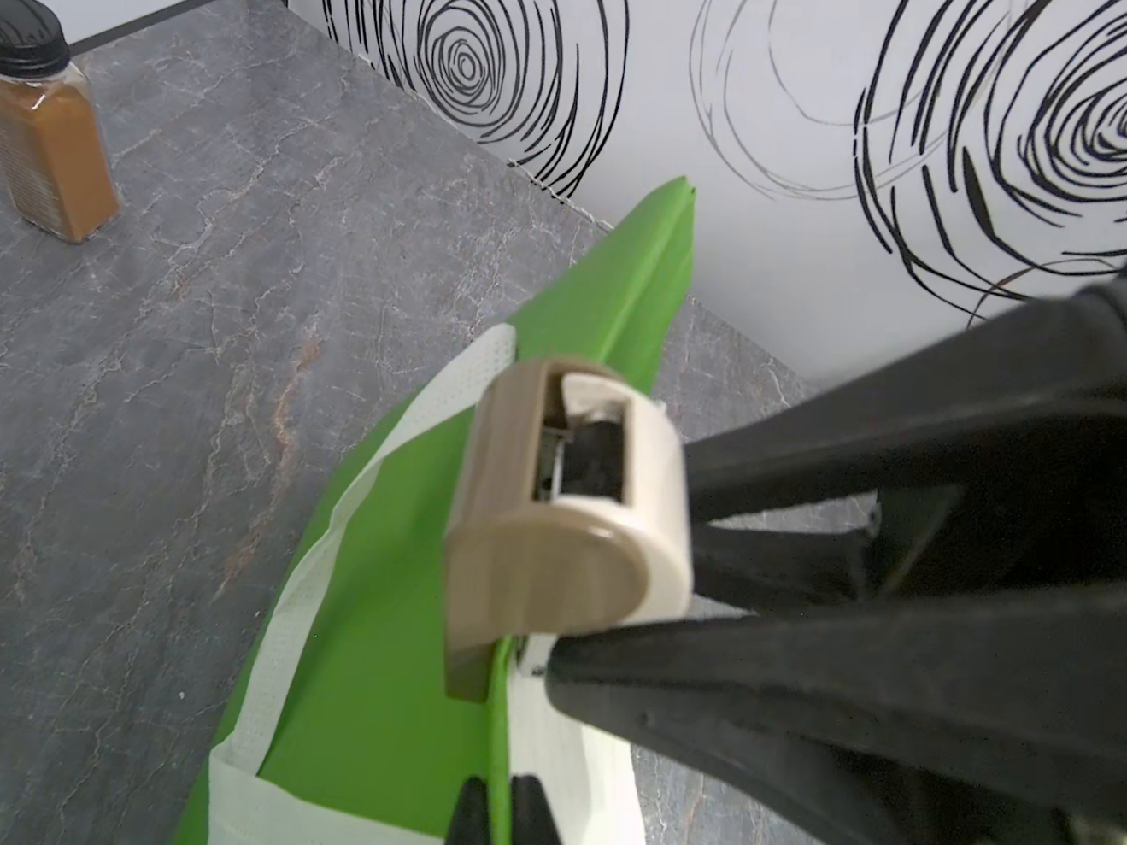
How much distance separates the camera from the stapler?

3 in

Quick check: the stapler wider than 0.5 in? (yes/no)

Yes

